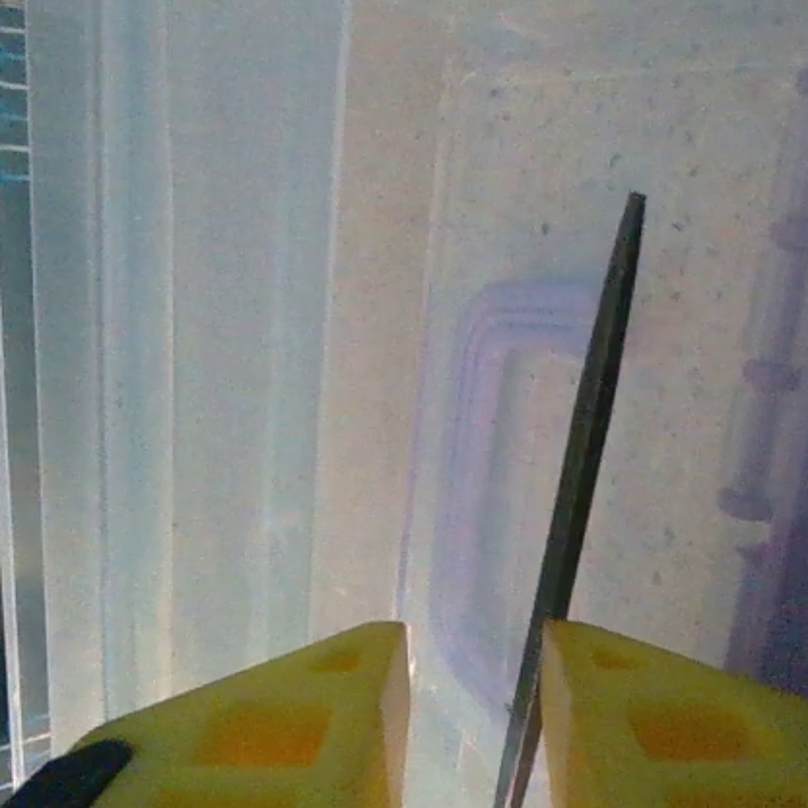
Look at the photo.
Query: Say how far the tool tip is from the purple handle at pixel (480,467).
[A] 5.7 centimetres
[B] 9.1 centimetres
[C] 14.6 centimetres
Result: C
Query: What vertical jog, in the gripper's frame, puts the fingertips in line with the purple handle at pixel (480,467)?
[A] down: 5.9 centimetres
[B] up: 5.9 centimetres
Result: A
